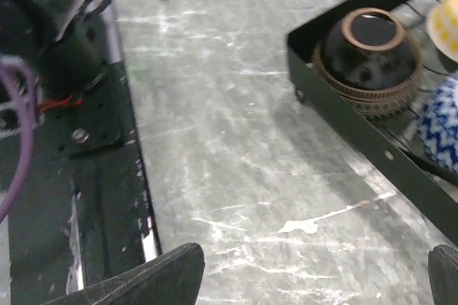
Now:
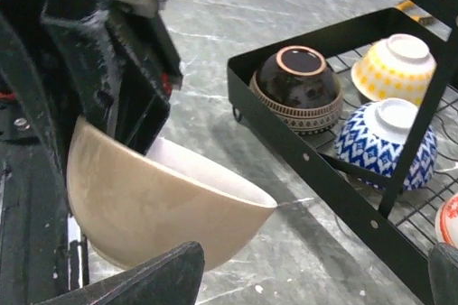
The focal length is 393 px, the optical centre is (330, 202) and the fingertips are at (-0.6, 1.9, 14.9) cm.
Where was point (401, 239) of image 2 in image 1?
out of view
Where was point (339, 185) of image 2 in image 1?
[430, 190]
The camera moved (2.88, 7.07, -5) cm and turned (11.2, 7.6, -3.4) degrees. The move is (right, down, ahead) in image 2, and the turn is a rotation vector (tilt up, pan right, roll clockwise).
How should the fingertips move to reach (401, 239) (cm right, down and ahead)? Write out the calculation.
Same point in image 1: out of view, so can't triangulate
Depth by eye ≈ 32.9 cm
Right of the camera = (x - centre x) × depth / focal length = (401 - 330) × 32.9 / 393 = 5.9 cm
Down from the camera = (y - centre y) × depth / focal length = (239 - 202) × 32.9 / 393 = 3.1 cm
From the fingertips = (right, down, depth) - fingertips = (5.9, 3.1, 32.9) - (-0.6, 1.9, 14.9) = (6.5, 1.2, 18.0) cm
Is that point where the fingertips would close? no
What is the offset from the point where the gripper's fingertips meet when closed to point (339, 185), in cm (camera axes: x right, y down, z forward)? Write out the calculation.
Same point in image 1: (430, 190)
Lens distortion: small
Without the rotation = (430, 190) rotated by (-11.2, -7.6, 3.4) degrees = (375, 271)
Parallax in y = 271 - 185 = 86 px
Pixels from centre = 271 - 202 = 69 px
Depth = (focal length × move down - pixels from centre × move ahead) / parallax = (393 × 7.07 - 69 × (-5)) / 86 = (2778.51 - (-345)) / 86 = 3123.51 / 86 = 36.3 cm
Right of the camera = (x - centre x) × depth / focal length = (339 - 330) × 36.3 / 393 = 0.8 cm
Down from the camera = (y - centre y) × depth / focal length = (185 - 202) × 36.3 / 393 = -1.6 cm
From the fingertips = (right, down, depth) - fingertips = (0.8, -1.6, 36.3) - (-0.6, 1.9, 14.9) = (1.4, -3.5, 21.4) cm
Is that point where the fingertips would close? no
